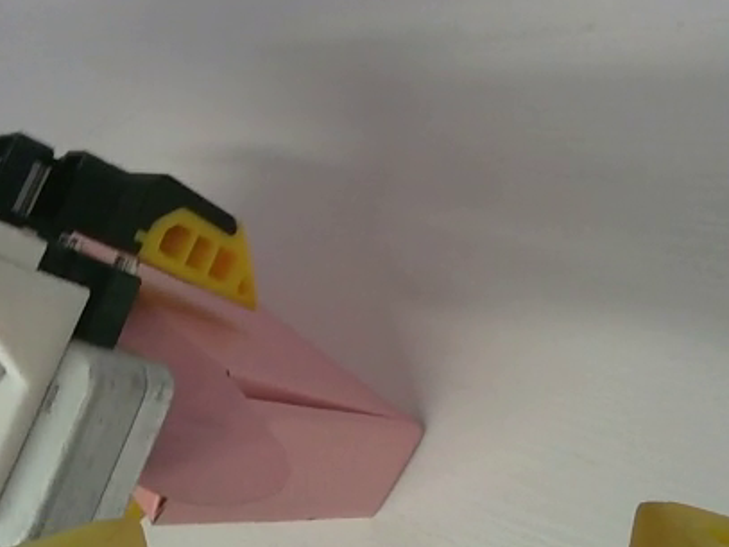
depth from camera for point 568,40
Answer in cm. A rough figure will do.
Approximately 27 cm

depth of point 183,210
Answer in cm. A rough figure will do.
Approximately 19 cm

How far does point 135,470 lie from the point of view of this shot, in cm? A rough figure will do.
Approximately 14 cm

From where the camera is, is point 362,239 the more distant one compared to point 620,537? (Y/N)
Y

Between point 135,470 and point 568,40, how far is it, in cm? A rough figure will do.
Approximately 22 cm

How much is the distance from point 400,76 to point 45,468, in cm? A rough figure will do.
Approximately 24 cm

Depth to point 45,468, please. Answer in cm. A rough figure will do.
Approximately 13 cm

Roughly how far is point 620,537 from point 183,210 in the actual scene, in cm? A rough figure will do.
Approximately 16 cm

